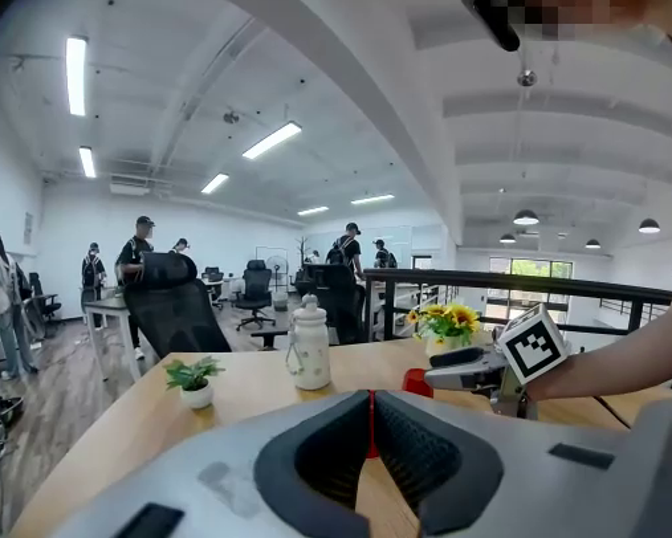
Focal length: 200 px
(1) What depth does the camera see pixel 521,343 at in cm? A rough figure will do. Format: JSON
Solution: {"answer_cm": 16}
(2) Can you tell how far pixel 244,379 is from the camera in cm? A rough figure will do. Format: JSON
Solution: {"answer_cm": 40}
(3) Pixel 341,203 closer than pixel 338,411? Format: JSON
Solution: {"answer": false}
